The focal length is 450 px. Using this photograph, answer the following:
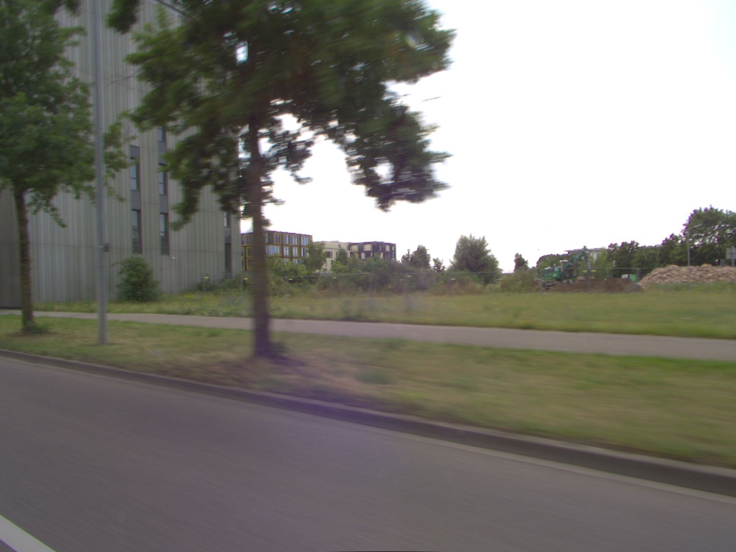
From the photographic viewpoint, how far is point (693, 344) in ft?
29.6

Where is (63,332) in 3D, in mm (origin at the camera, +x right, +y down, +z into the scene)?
(-8807, 1593, 13395)

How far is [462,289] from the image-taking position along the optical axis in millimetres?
36879

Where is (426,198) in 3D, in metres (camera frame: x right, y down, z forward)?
(0.84, -1.06, 6.47)

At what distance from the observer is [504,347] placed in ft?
29.7

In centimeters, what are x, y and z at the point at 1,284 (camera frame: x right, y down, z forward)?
(-2524, 60, 3210)

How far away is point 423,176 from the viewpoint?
639 centimetres

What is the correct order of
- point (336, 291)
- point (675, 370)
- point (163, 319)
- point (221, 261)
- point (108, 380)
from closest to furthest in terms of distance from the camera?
point (675, 370)
point (108, 380)
point (163, 319)
point (336, 291)
point (221, 261)

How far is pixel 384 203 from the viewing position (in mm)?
6978

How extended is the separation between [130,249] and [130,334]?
25.7 m

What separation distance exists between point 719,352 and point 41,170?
53.1ft

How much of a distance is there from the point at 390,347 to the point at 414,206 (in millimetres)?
3827

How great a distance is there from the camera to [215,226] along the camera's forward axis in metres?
42.5

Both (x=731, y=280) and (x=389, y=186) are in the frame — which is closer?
(x=389, y=186)

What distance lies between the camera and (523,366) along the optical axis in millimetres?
7595

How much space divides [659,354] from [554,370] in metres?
2.47

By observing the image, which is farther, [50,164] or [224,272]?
[224,272]

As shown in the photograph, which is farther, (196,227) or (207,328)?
(196,227)

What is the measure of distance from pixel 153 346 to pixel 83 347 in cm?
139

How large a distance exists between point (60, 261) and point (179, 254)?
9.02 m

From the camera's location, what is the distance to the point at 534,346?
9.30 meters

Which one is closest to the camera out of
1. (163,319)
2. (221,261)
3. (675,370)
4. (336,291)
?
(675,370)

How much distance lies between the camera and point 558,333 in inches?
432
